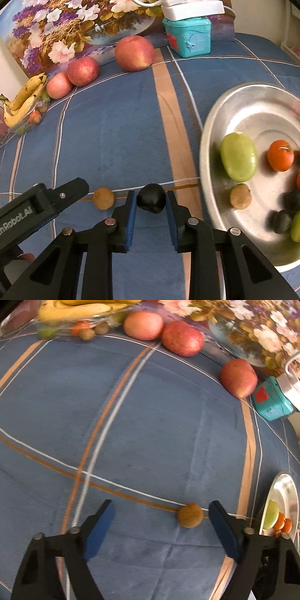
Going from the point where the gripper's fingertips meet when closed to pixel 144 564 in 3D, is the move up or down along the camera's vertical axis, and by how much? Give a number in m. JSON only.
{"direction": "down", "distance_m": 0.070}

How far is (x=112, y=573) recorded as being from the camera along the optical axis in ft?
0.320

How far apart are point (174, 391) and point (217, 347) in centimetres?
19.3

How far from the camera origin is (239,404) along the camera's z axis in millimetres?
221

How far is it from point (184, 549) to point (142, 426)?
0.144 meters

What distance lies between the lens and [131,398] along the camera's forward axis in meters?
0.159

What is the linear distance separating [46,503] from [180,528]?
5.53 inches

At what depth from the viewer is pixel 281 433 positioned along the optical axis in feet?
0.897

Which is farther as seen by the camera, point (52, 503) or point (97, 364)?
point (97, 364)

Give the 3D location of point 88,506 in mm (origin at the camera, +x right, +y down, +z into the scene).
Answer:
(-58, 50, 115)

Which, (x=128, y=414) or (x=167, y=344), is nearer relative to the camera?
(x=128, y=414)

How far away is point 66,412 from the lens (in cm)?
13.4

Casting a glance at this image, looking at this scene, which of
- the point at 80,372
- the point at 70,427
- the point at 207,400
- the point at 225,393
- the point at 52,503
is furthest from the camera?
the point at 225,393

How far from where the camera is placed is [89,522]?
0.248 feet

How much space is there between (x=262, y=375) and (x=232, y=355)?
3.69 inches

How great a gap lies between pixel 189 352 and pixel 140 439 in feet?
0.626

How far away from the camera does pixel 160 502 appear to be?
13.4 centimetres

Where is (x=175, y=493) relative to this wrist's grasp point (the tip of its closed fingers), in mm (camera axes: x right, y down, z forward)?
(17, -1, 15)

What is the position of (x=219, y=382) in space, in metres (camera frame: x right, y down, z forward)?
(0.129, -0.132, 0.225)

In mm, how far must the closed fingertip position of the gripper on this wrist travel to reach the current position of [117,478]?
45

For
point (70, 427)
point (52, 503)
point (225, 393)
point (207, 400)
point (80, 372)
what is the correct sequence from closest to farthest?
1. point (52, 503)
2. point (70, 427)
3. point (80, 372)
4. point (207, 400)
5. point (225, 393)

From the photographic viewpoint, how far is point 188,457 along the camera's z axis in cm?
15.7

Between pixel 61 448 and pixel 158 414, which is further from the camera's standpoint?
pixel 158 414

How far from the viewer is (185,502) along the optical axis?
0.141 metres

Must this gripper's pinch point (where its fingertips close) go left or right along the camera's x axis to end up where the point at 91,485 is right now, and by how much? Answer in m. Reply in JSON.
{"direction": "left", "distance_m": 0.064}

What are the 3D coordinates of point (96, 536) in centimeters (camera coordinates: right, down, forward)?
(-3.4, 5.2, 7.1)

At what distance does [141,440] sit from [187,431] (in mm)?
58
